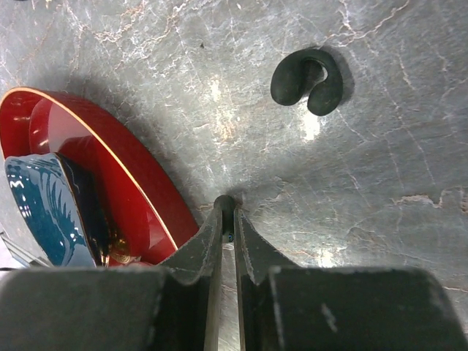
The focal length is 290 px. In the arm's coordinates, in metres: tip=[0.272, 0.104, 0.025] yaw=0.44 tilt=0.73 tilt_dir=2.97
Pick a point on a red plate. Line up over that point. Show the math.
Red plate: at (41, 122)
Going straight down, the gripper lands at: (232, 213)
Offset right in the image ≈ -0.238 m
Offset up in the image ≈ 0.008 m
Image right, in the arm's axes = (cos(yaw), sin(yaw)) = (cos(0.44), sin(0.44)) = (0.905, 0.426)
Image up, in the arm's axes = (-sin(yaw), cos(yaw)) = (-0.426, 0.905)
Move = offset right × image right + offset up × image up = -0.238 × (0.905, 0.426) + 0.008 × (-0.426, 0.905) = (-0.219, -0.094) m
New position = tip + move = (0.272, 0.104) + (-0.219, -0.094) = (0.053, 0.010) m
Length of the move = √((-0.219)² + (-0.094)²) = 0.238 m
Already lined up (within 0.02 m)? 0.238 ≥ 0.02, so no
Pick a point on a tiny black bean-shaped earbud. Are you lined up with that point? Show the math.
Tiny black bean-shaped earbud: at (289, 76)
Going straight down, the gripper lands at: (232, 213)
Offset right in the image ≈ 0.027 m
Offset up in the image ≈ 0.071 m
Image right, in the arm's axes = (cos(yaw), sin(yaw)) = (cos(0.44), sin(0.44)) = (0.905, 0.426)
Image up, in the arm's axes = (-sin(yaw), cos(yaw)) = (-0.426, 0.905)
Move = offset right × image right + offset up × image up = 0.027 × (0.905, 0.426) + 0.071 × (-0.426, 0.905) = (-0.006, 0.076) m
New position = tip + move = (0.272, 0.104) + (-0.006, 0.076) = (0.266, 0.180) m
Length of the move = √((-0.006)² + 0.076²) = 0.076 m
Lined up (within 0.02 m)? 0.076 ≥ 0.02, so no
